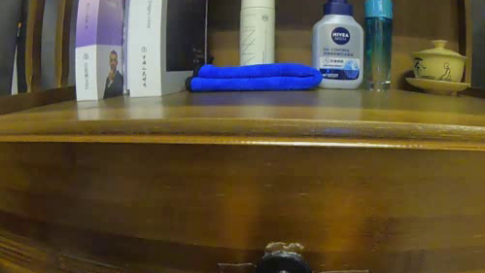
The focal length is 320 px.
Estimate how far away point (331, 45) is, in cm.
34.5
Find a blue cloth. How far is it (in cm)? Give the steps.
Position in the image: (276, 76)
Endpoints: (189, 78), (321, 76)
Apparent size = sqrt((321 - 189)^2 + (78 - 76)^2) = 132 px
Physical size ≈ 13.5 cm
Distance from the camera = focal length * physical size / apparent size = 320 * 13.5 / 132 = 32.7 cm
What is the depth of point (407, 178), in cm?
14.0
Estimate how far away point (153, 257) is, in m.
0.160
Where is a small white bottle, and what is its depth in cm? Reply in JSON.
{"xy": [337, 29], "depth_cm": 33.8}
